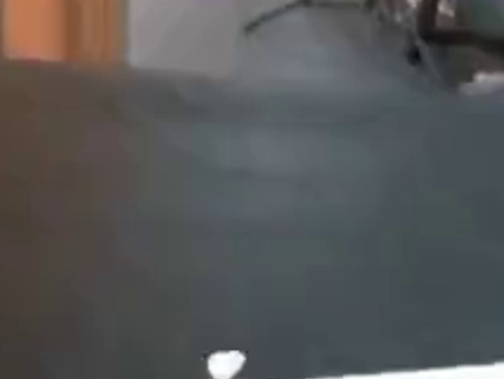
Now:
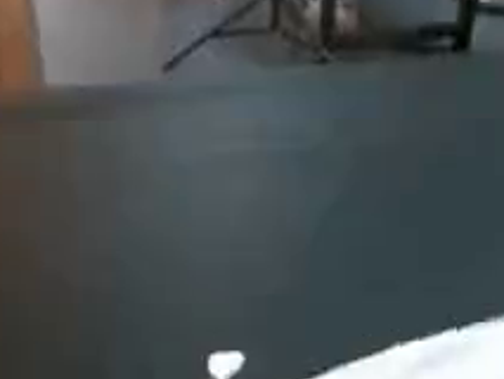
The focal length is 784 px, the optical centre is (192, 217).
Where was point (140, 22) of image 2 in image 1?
out of view
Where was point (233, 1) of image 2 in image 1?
out of view
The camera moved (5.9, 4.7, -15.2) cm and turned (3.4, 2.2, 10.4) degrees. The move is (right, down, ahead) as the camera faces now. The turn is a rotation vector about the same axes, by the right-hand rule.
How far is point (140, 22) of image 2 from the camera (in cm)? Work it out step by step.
In image 1: out of view, so can't triangulate
Depth ~ 291.8 cm
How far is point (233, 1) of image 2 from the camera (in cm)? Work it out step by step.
In image 1: out of view, so can't triangulate
Depth ~ 308.6 cm
